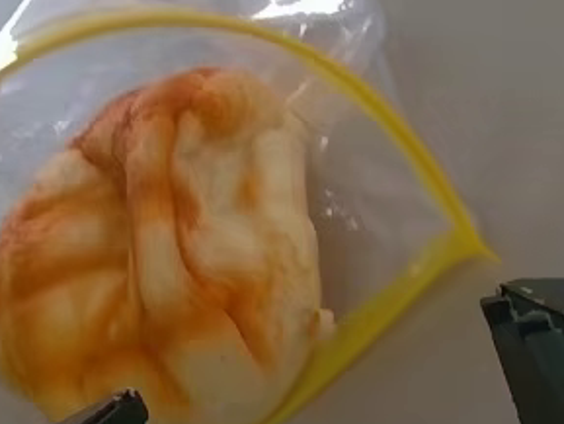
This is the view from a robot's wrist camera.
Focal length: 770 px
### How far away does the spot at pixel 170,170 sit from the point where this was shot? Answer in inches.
approximately 6.6 inches

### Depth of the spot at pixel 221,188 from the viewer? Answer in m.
approximately 0.172 metres

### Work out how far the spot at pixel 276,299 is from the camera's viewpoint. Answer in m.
approximately 0.160 metres

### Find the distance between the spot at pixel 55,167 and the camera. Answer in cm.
approximately 17.8 centimetres

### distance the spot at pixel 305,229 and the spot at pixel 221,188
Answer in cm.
approximately 2.1 centimetres

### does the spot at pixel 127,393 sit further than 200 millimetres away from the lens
no

